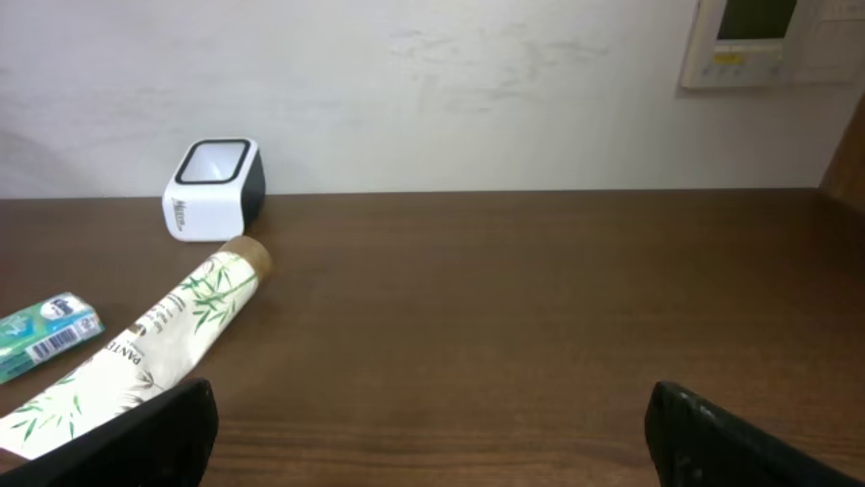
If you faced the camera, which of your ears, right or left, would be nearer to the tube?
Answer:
Right
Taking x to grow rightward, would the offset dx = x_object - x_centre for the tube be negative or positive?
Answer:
Negative
